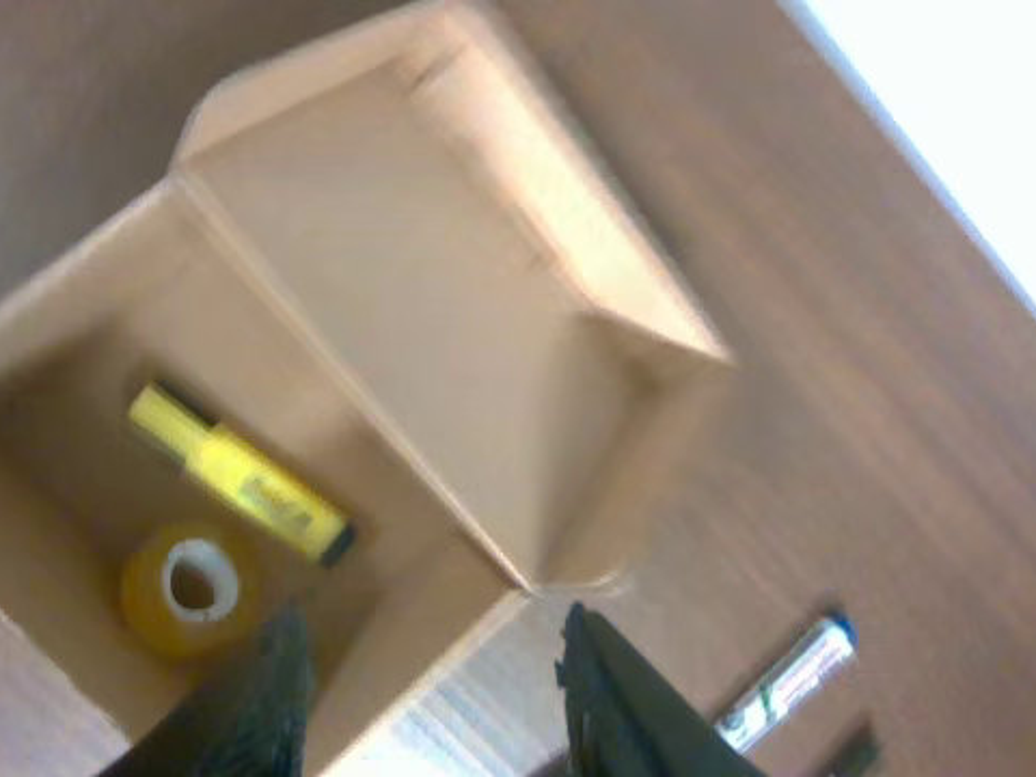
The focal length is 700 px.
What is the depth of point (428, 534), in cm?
35.4
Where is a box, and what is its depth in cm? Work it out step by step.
Position in the image: (385, 270)
Endpoints: (136, 200), (516, 605)
Size in pixels = √((516 − 136)² + (605 − 200)²) = 555 px
Physical size ≈ 19.3 cm
Distance from the camera = focal length × physical size ÷ size in pixels = 700 × 19.3 ÷ 555 = 24.3 cm
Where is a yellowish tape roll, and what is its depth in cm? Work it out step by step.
Position in the image: (188, 594)
Endpoints: (122, 602), (253, 576)
Size in pixels = √((253 − 122)² + (602 − 576)²) = 134 px
Physical size ≈ 5.5 cm
Distance from the camera = focal length × physical size ÷ size in pixels = 700 × 5.5 ÷ 134 = 28.7 cm
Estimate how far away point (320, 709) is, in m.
0.29
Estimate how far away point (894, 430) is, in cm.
40.6
